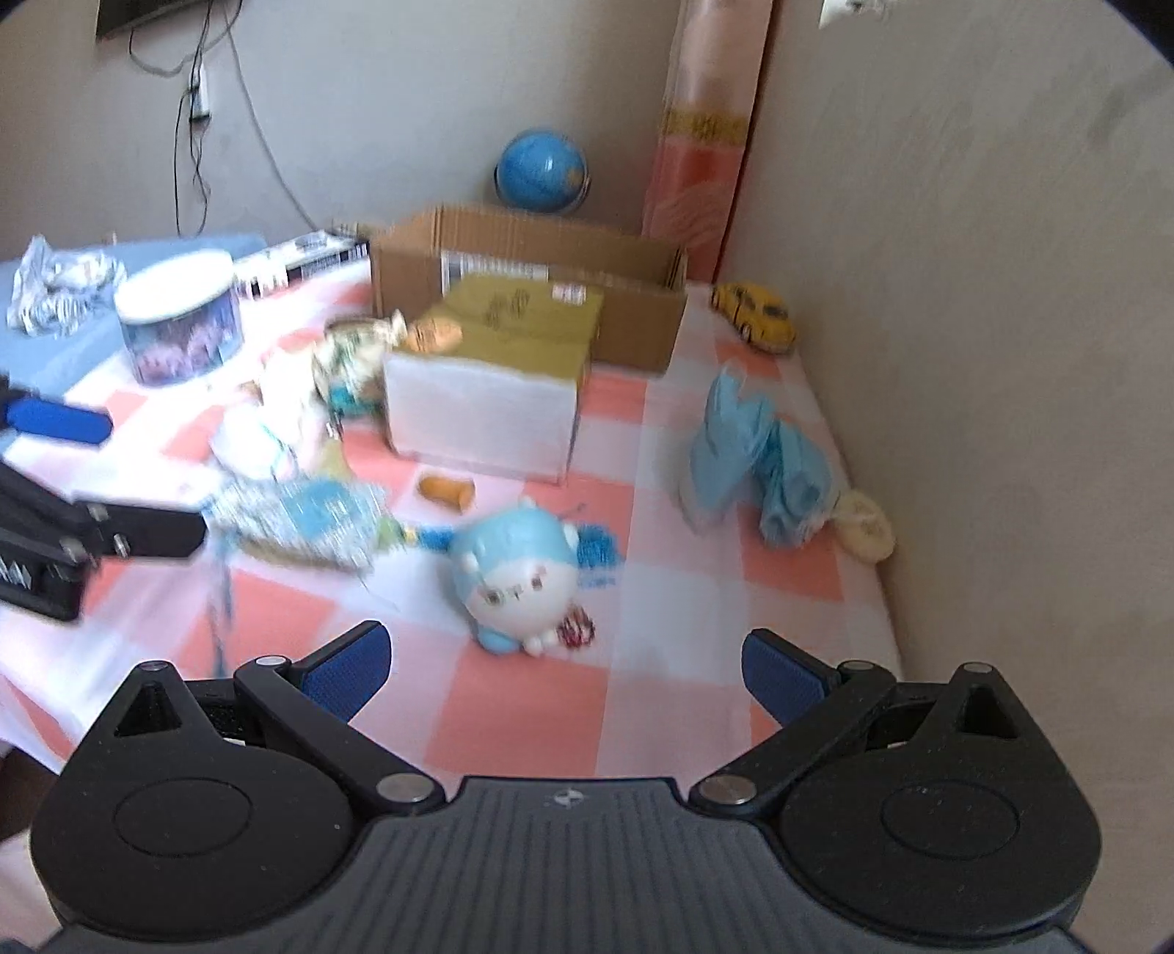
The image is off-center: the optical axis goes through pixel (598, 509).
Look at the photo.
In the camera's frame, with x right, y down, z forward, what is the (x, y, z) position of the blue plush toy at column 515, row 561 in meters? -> [-0.019, 0.019, 0.181]
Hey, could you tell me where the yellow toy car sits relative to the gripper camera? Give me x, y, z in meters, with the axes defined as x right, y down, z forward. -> [0.159, -0.171, 0.445]
